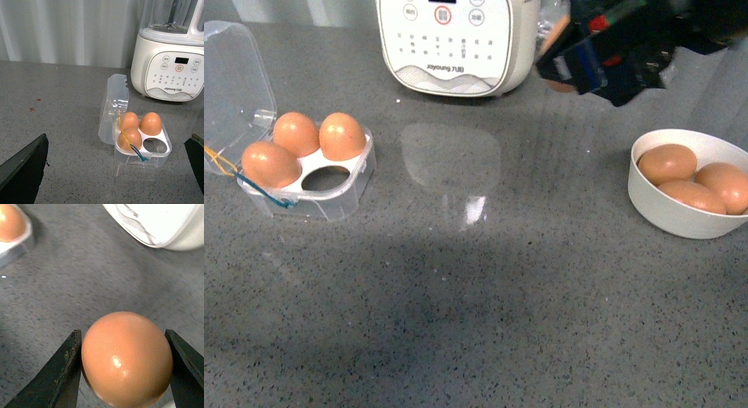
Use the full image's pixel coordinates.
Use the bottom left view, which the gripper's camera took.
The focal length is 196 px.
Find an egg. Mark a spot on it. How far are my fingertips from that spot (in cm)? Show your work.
Where the fingertips would meet: at (118, 336), depth ~ 10.0 cm
Egg: at (127, 358), depth ~ 7.4 cm
Ahead = object depth - fingertip depth = 7.4 - 10.0 = -2.6 cm
Right of the fingertips ~ 0.1 cm
Down from the fingertips ~ 0.2 cm
Total distance = sqrt(ahead**2 + right**2 + down**2) = sqrt((-2.6)**2 + 0.1**2 + 0.2**2) = 2.6 cm
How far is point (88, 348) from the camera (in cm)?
8.3
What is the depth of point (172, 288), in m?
0.278
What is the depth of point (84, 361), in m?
0.083
